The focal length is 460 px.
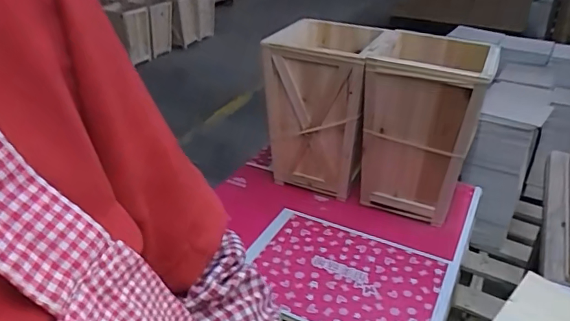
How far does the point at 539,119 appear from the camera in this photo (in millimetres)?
1480

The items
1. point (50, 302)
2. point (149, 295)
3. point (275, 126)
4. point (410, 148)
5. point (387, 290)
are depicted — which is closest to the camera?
point (50, 302)

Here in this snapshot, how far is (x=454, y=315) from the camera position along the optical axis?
1.298 metres

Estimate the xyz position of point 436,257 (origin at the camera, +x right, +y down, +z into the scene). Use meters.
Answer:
(0.324, 0.207, 0.965)

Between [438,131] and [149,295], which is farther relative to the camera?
[438,131]

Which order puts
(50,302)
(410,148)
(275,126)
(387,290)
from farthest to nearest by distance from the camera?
(275,126)
(410,148)
(387,290)
(50,302)

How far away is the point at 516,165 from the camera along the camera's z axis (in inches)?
50.84

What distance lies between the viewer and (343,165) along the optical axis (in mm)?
1105

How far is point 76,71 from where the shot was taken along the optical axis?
198mm

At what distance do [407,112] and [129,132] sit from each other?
0.868 m

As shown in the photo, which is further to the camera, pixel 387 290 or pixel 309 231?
pixel 309 231

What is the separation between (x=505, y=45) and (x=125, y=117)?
5.847 feet

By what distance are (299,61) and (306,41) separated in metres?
0.234

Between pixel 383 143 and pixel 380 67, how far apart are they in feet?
0.593

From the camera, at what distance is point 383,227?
1056mm

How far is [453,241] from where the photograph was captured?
99.5 centimetres

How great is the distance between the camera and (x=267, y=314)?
348 mm

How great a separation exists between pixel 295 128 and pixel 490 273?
0.774m

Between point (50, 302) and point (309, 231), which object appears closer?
point (50, 302)

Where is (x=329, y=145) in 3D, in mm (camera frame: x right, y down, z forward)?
(106, -35, 1084)

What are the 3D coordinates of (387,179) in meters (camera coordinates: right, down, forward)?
(0.241, 0.046, 1.070)

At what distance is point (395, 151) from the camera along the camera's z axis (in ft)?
3.330

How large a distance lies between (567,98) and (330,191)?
0.988 meters
